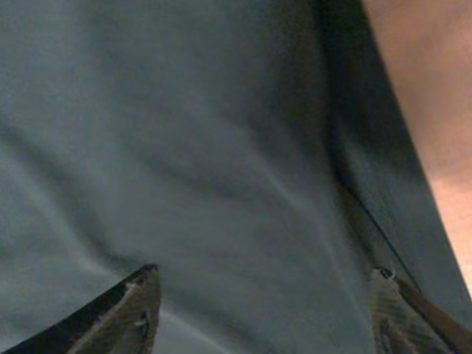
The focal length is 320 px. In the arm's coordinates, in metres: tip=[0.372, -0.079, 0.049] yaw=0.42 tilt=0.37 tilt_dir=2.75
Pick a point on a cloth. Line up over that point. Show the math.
Cloth: at (145, 116)
Going straight down, the gripper lands at: (298, 228)
Offset right in the image ≈ -0.079 m
Offset up in the image ≈ 0.052 m
Image right, in the arm's axes = (cos(yaw), sin(yaw)) = (cos(0.42), sin(0.42)) = (0.913, 0.408)
Image up, in the arm's axes = (-sin(yaw), cos(yaw)) = (-0.408, 0.913)
Move = offset right * image right + offset up * image up = -0.079 * (0.913, 0.408) + 0.052 * (-0.408, 0.913) = (-0.093, 0.015) m
New position = tip + move = (0.372, -0.079) + (-0.093, 0.015) = (0.279, -0.064) m
Length of the move = sqrt((-0.093)^2 + 0.015^2) = 0.094 m
Lined up to begin with (within 0.02 m)? 0.094 >= 0.02, so no
